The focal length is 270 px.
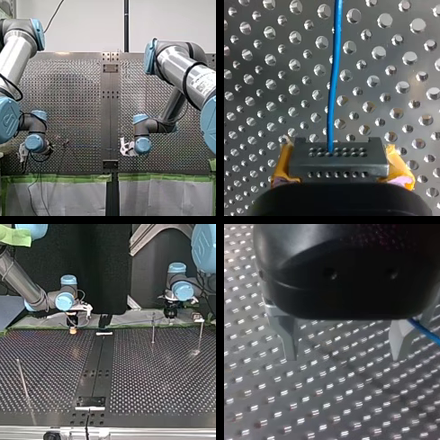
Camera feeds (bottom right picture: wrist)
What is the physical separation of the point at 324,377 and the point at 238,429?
90 millimetres

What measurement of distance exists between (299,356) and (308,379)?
0.03m

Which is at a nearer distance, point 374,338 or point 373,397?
point 373,397

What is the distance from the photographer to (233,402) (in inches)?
8.51

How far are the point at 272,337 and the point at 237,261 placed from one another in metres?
0.11

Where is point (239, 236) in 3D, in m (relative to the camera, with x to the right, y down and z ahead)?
(-0.116, -0.120, 0.345)

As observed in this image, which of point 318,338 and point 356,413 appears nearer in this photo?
point 356,413

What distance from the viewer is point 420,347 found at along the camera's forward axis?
334mm

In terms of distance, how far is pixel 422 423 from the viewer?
26.7 cm

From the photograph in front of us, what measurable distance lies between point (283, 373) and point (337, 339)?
7.6 cm

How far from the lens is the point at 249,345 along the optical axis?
0.840 feet

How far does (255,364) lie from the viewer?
244 millimetres

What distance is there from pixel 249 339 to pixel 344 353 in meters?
0.10

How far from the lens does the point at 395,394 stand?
0.910 feet

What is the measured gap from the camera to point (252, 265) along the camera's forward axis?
0.32 m

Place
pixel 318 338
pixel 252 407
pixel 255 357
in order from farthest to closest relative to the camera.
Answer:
pixel 318 338 → pixel 255 357 → pixel 252 407

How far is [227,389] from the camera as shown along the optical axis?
0.22 metres

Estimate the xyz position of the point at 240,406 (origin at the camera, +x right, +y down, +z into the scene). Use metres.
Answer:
(-0.073, 0.060, 0.216)

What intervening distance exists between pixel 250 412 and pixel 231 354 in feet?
0.19

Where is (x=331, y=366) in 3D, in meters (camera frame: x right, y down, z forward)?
(0.000, 0.035, 0.272)

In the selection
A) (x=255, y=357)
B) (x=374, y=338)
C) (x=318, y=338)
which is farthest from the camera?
(x=374, y=338)

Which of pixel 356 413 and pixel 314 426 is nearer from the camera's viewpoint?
pixel 314 426

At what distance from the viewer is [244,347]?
0.25m
